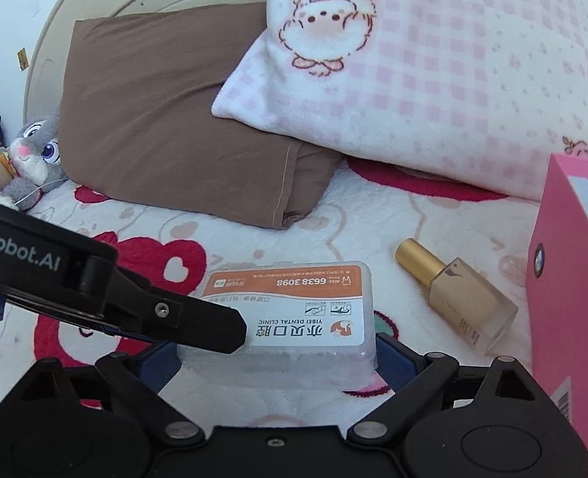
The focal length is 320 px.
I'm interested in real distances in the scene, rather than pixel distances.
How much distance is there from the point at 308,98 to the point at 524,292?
0.857ft

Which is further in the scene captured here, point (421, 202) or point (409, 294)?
point (421, 202)

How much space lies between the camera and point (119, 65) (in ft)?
1.42

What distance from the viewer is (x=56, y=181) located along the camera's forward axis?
0.63 metres

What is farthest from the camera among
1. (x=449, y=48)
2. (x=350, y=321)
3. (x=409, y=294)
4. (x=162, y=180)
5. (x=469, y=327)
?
(x=162, y=180)

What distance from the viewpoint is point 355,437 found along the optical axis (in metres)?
0.05

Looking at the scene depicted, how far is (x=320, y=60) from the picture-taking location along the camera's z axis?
0.906ft

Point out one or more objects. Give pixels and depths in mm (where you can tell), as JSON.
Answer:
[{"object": "pink box", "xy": [571, 312]}, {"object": "gold cap", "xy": [420, 262], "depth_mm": 240}, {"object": "pink checked pillow", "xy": [429, 76], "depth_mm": 268}, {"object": "grey rabbit plush", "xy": [32, 157], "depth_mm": 549}, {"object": "brown pillow", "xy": [176, 110], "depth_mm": 384}]

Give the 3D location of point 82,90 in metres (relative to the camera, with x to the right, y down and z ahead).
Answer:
(-0.400, -0.299, 0.469)

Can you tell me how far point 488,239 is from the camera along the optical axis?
0.850ft

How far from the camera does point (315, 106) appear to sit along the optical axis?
29.0 centimetres

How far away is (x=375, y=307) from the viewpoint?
0.780 feet

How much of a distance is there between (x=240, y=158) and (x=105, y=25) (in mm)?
474

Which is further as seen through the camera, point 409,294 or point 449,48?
point 449,48

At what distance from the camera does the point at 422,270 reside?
0.24 metres

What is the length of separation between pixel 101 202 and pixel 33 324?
0.884 ft

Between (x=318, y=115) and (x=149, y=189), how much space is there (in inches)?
10.26

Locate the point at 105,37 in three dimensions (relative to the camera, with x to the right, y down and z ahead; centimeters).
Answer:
(-34.9, -39.8, 44.1)
